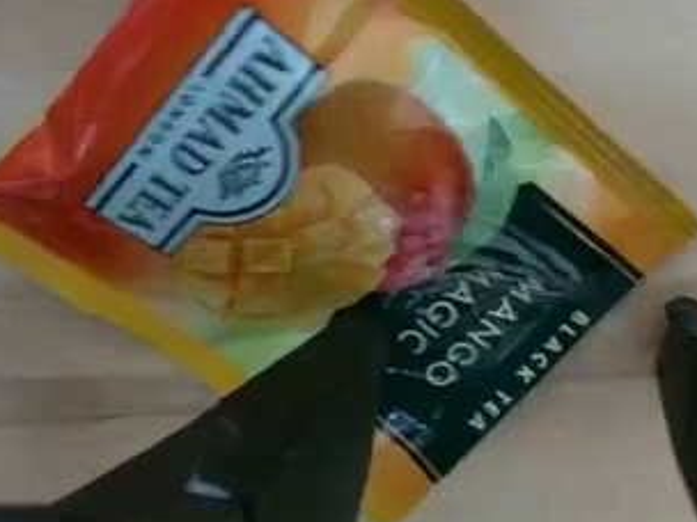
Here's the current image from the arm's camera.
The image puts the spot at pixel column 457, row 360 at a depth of 10 centimetres.
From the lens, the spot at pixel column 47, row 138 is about 9 centimetres away.
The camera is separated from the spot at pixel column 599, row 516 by 11 centimetres.
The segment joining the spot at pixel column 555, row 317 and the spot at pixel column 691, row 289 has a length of 2 centimetres.
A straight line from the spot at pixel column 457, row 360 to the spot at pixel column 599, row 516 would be 4 centimetres long.
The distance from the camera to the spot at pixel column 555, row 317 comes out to 10 centimetres.
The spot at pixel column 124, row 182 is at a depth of 9 centimetres.
